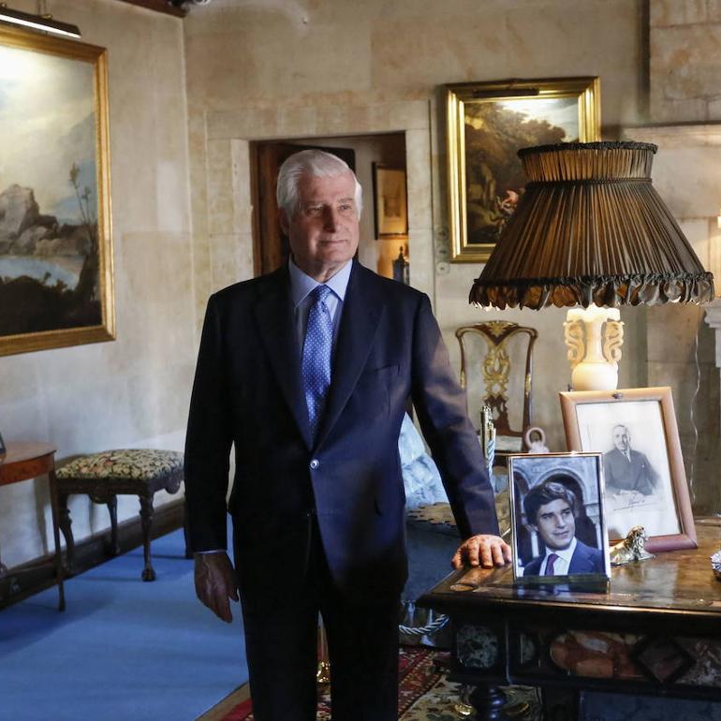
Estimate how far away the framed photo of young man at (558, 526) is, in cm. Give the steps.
Edges: (558, 453), (558, 583)
Actual span ≈ 25.0 cm
Span in pixels = 583 - 453 = 130 px
Focal length ≈ 1190 px
Distance from the camera = focal length * actual span / span in pixels = 1190 * 25.0 / 130 = 228.8 cm
